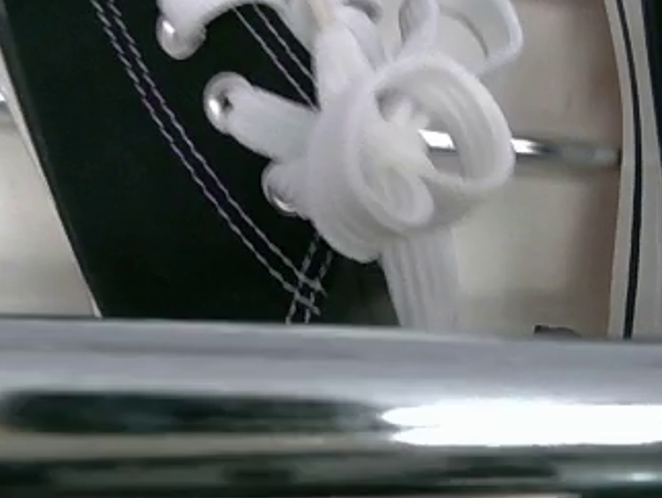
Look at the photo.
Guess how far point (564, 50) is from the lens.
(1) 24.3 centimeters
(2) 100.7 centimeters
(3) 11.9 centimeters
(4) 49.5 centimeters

1

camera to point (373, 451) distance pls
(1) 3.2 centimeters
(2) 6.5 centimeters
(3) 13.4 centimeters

2

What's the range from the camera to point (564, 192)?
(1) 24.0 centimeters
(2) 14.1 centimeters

1

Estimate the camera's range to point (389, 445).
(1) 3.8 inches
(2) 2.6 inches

2

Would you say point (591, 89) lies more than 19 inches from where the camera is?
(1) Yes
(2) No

2

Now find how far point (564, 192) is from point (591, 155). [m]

0.014 meters

